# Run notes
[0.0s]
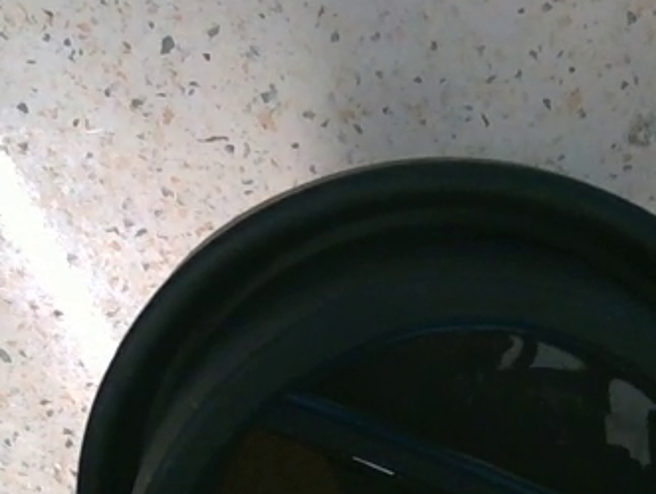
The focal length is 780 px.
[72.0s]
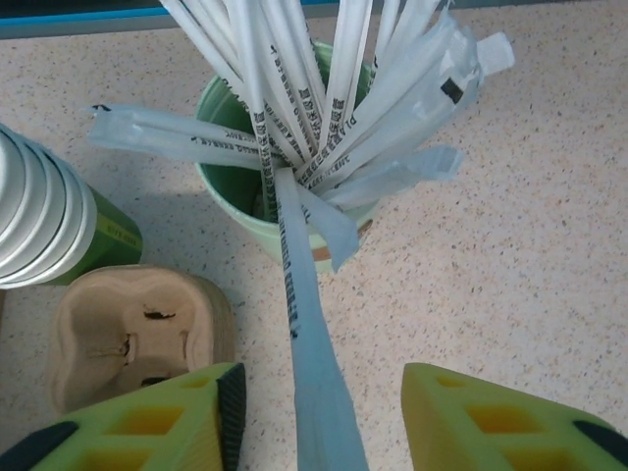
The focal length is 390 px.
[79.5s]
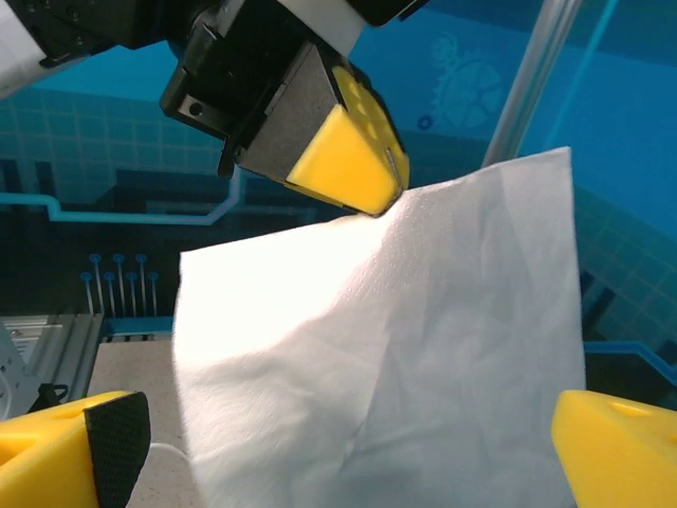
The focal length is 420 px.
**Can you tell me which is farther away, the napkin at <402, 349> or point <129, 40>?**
Point <129, 40>.

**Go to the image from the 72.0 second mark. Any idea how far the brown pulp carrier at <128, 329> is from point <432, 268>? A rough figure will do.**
About 24 centimetres.

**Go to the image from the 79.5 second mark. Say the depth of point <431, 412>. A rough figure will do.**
About 19 centimetres.

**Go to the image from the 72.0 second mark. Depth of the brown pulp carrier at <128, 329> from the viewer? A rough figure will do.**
About 27 centimetres.

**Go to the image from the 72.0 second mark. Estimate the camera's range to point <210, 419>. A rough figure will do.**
About 7 centimetres.

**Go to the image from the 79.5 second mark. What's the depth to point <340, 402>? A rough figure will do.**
About 17 centimetres.

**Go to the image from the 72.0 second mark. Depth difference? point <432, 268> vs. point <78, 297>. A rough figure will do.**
About 9 centimetres.

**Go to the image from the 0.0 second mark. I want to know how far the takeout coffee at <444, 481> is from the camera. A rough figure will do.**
About 7 centimetres.

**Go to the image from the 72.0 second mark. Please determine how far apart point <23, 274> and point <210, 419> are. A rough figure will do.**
About 21 centimetres.

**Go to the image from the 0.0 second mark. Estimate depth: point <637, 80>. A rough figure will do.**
About 18 centimetres.

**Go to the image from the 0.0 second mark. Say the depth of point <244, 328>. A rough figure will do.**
About 8 centimetres.

